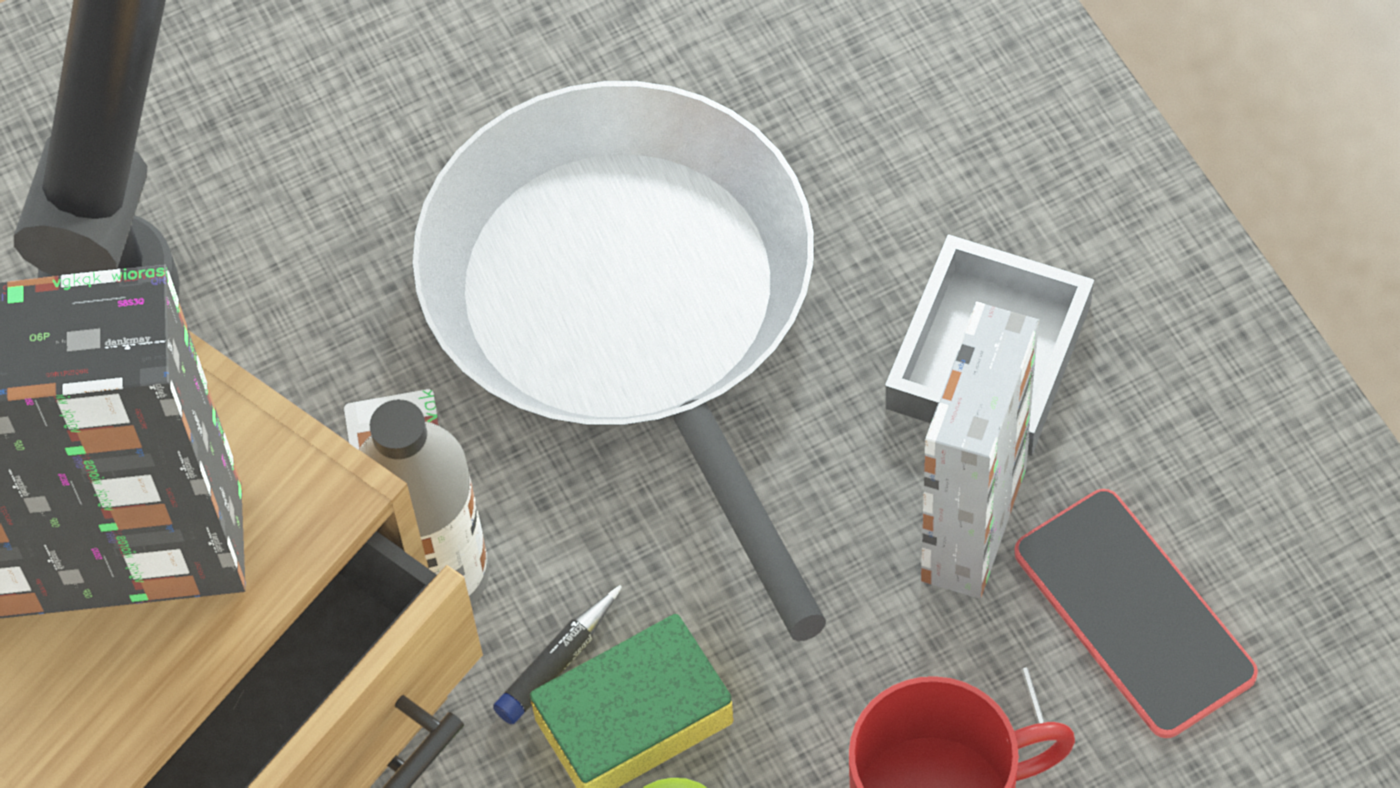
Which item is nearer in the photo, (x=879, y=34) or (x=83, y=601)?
(x=83, y=601)

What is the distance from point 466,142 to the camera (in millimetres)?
2091

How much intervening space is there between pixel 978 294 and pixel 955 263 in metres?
0.023

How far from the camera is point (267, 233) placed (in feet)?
6.952

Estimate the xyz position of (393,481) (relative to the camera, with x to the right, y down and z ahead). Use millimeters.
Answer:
(-158, 45, 1762)

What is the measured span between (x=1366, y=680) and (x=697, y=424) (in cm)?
40.8

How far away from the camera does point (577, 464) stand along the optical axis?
2.032m

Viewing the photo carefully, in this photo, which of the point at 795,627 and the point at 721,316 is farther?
the point at 721,316

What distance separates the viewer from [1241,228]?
2091 mm

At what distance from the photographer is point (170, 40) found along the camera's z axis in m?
2.192

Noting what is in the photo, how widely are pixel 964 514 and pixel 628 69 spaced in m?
0.431

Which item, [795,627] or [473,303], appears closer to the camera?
[795,627]

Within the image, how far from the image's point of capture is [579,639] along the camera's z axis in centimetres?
196.1

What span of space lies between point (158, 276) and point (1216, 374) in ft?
2.398

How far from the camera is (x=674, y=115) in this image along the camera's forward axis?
211.1 cm

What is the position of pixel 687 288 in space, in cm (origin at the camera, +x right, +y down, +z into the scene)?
(-0.8, -6.4, 208.2)

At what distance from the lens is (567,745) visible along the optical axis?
1907 mm

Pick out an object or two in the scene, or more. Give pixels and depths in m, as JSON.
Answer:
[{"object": "marker", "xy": [552, 660], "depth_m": 1.953}, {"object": "phone", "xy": [1135, 613], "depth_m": 1.961}]
